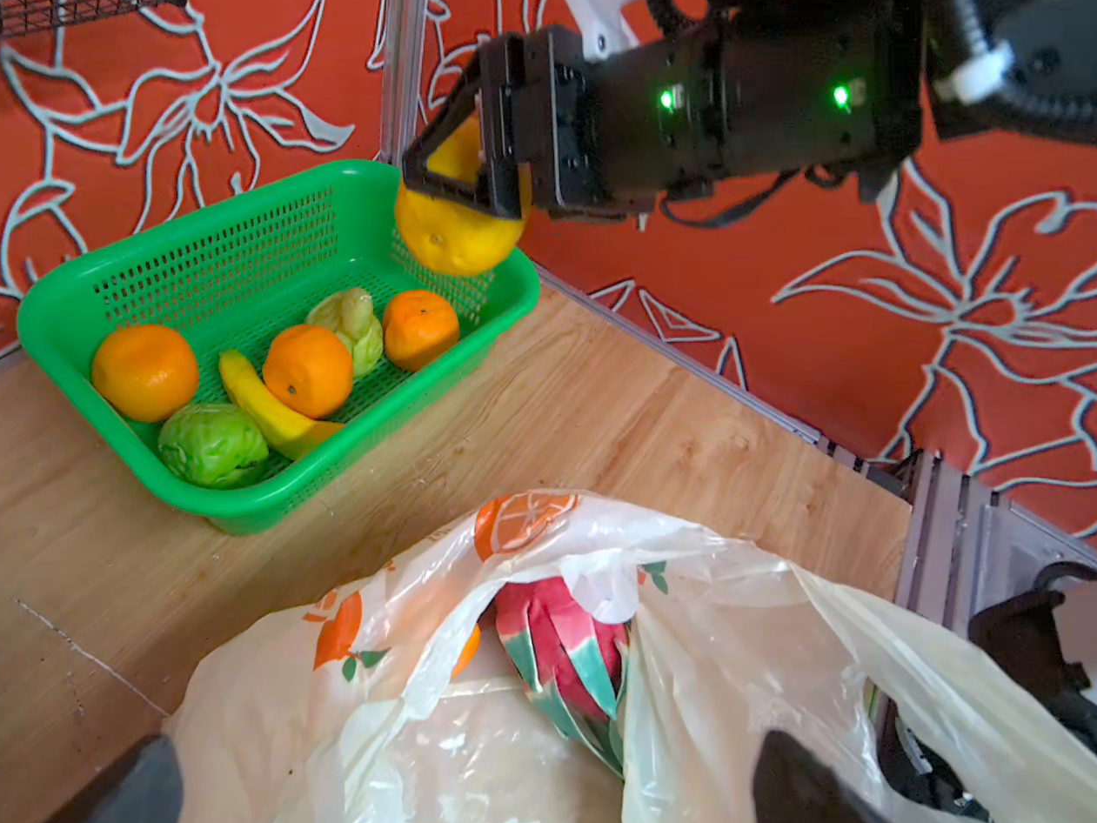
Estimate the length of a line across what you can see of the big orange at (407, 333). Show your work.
Real size ≈ 7.3 cm
Edges: (384, 350), (449, 304)
Size in the image = sqrt((449 - 384)^2 + (350 - 304)^2) = 80 px
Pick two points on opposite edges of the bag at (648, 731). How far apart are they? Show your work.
Real size ≈ 36.8 cm
Edges: (170, 731), (1065, 731)
Size in the image = 1065 - 170 = 895 px
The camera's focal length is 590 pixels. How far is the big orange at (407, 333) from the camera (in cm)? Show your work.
Distance = focal length * real size / size in the image = 590 * 7.3 / 80 = 53.8 cm
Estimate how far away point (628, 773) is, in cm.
33.2
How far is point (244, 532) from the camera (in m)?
0.44
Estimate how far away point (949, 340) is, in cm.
56.8
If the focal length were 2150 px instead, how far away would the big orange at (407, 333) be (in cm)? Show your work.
Distance = focal length * real size / size in the image = 2150 * 7.3 / 80 = 196.2 cm
